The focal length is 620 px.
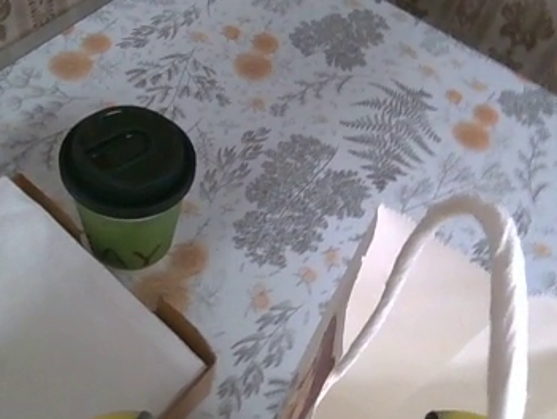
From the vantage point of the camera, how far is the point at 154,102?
59.6 centimetres

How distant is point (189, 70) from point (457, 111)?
28.8 centimetres

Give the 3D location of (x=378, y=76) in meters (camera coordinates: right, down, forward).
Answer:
(0.109, -0.144, 0.674)

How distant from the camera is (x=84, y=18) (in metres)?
0.646

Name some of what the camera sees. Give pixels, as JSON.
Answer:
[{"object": "twisted cord handle", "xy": [508, 340]}]

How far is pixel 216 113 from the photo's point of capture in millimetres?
601

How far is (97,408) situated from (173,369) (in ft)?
0.169

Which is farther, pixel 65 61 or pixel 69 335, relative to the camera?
pixel 65 61

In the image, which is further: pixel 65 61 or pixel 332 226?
pixel 65 61

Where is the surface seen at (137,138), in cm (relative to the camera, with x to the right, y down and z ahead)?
(-9.4, -4.7, 41.1)

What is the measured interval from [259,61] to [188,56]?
0.246ft

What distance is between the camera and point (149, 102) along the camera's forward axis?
1.950ft

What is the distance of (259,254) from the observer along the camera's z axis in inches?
20.32

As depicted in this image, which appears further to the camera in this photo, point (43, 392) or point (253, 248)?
point (253, 248)

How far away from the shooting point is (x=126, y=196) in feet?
1.266

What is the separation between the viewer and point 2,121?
1.805ft

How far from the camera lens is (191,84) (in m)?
0.617

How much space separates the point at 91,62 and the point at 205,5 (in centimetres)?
15.6
